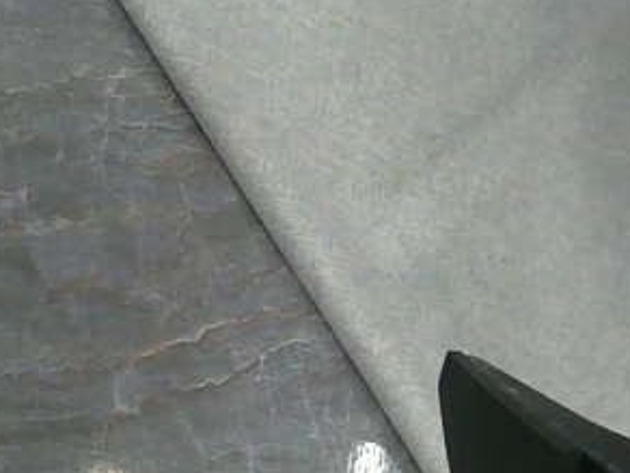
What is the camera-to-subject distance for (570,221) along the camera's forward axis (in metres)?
0.493

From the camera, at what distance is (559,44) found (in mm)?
507

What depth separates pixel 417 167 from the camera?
17.33 inches

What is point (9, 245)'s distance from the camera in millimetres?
329

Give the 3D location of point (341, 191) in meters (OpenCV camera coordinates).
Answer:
(0.012, -0.021, 0.411)

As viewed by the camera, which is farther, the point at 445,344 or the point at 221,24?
the point at 445,344

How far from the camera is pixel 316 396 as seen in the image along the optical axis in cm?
39.4

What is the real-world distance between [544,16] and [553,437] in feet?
1.426

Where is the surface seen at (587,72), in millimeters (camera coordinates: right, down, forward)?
(156, -94, 516)

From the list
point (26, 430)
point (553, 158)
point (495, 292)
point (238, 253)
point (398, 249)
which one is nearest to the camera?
point (26, 430)

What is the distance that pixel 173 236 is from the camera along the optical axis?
36.7 centimetres

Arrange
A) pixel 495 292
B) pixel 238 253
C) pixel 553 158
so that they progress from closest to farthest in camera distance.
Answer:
1. pixel 238 253
2. pixel 495 292
3. pixel 553 158

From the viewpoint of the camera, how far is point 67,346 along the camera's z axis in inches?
13.22

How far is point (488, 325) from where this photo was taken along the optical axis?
452 mm

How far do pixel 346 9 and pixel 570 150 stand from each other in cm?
16.0

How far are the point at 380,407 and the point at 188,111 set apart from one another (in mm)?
167

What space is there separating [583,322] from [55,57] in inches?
12.54

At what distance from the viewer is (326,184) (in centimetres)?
40.7

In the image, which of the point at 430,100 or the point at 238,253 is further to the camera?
the point at 430,100

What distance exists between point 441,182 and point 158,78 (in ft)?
0.518

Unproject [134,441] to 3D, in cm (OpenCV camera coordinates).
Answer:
(-7.6, 8.6, 34.5)

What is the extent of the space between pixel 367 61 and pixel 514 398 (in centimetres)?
32.7
